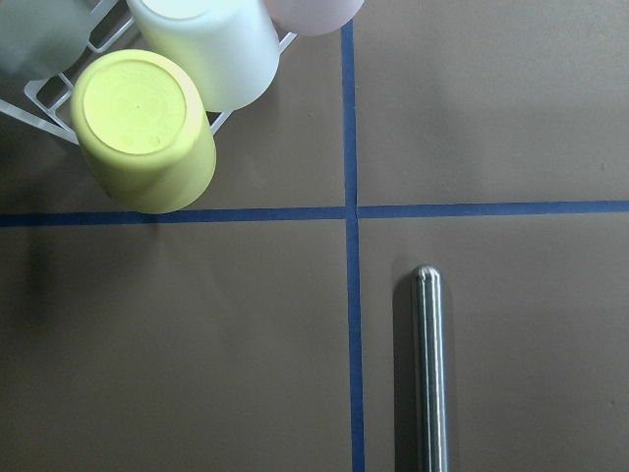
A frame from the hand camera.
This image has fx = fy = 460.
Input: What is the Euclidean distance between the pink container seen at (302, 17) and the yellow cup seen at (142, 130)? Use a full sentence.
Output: The vector from the pink container seen at (302, 17) to the yellow cup seen at (142, 130) has a length of 12.6 cm.
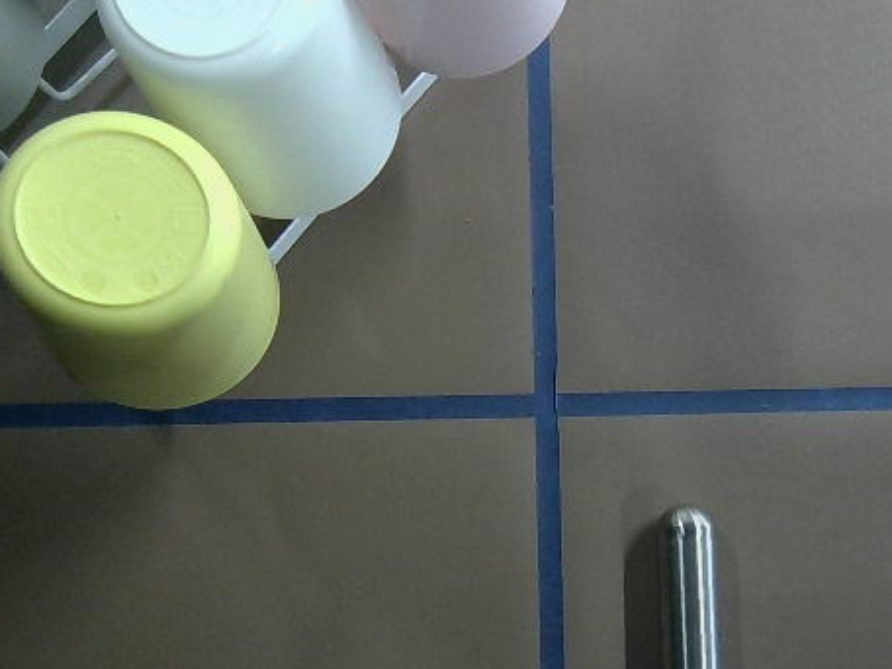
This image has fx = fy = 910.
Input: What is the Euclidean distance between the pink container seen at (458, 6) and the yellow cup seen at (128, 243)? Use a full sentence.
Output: The vector from the pink container seen at (458, 6) to the yellow cup seen at (128, 243) has a length of 12.1 cm.
